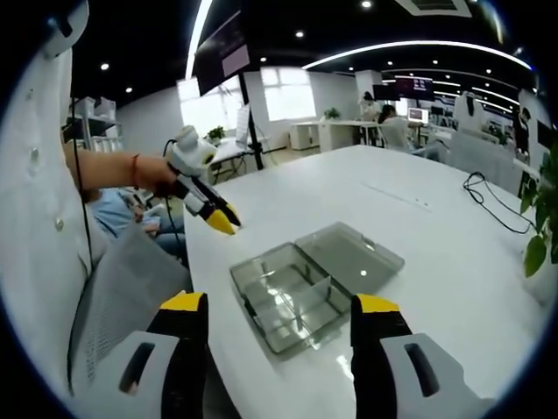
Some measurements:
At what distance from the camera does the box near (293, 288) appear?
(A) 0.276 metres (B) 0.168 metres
(A) 0.276 metres
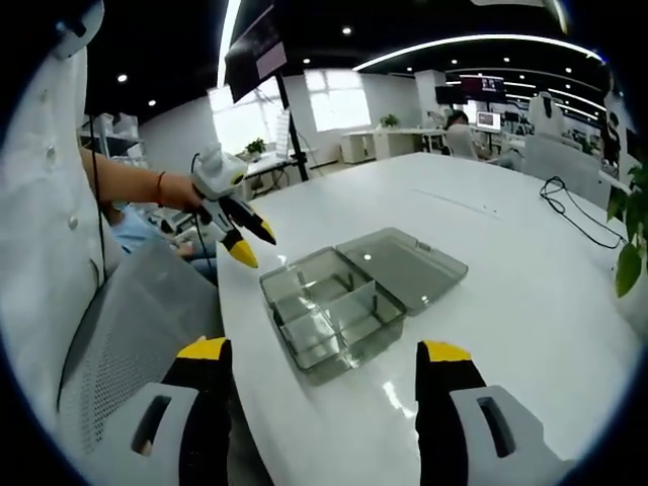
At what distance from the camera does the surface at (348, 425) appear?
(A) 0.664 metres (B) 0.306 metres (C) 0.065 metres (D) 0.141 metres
(D) 0.141 metres
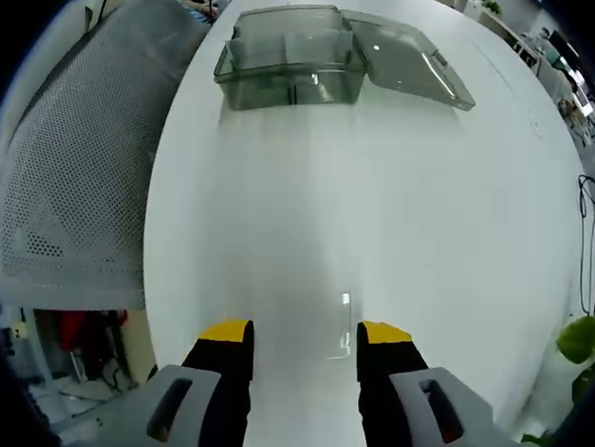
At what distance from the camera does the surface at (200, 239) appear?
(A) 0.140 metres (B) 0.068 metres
(A) 0.140 metres
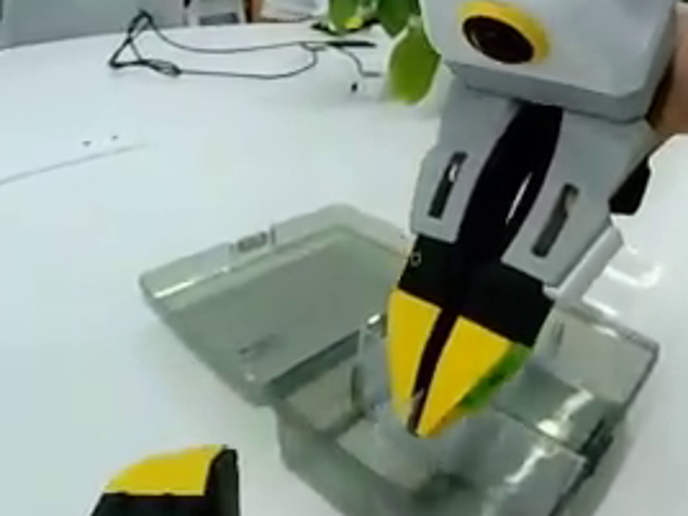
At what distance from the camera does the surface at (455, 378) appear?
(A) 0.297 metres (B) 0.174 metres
(B) 0.174 metres
